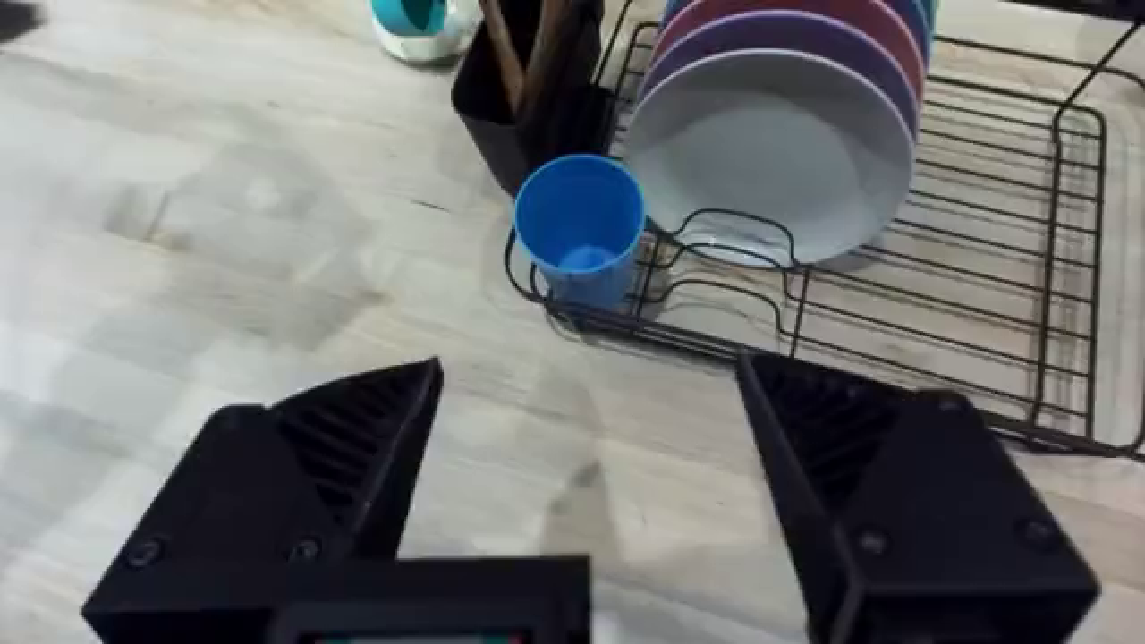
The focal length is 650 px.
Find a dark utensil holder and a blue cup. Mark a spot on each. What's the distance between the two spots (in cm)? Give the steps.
Dark utensil holder: at (559, 127), depth ≈ 45.1 cm
Blue cup: at (578, 215), depth ≈ 43.9 cm
Difference across the image ≈ 6.4 cm
Depth difference = 45.1 - 43.9 = 1.2 cm
Straight-line distance = √(difference across the image² + depth difference²) = √(6.4² + 1.2²) = 6.5 cm
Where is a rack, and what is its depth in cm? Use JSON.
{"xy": [956, 306], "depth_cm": 46.7}
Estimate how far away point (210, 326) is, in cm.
49.4
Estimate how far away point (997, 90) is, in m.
0.516
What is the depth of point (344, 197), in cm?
52.4
